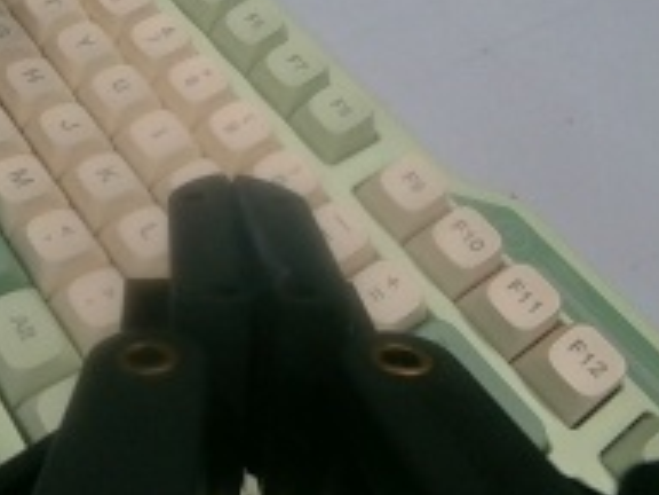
distance from camera to pixel (307,70): 20.9 cm
nearer the camera, pixel (540,262) or pixel (417,355): pixel (417,355)
foreground pick, pixel (145,242) vs pixel (169,56): pixel (145,242)
Euclidean pixel (417,355)–pixel (169,56): 14.9 cm
camera range to pixel (602,424): 18.6 cm
direct distance pixel (540,262)–pixel (307,70): 7.9 cm
distance from camera to pixel (544,393): 18.4 cm
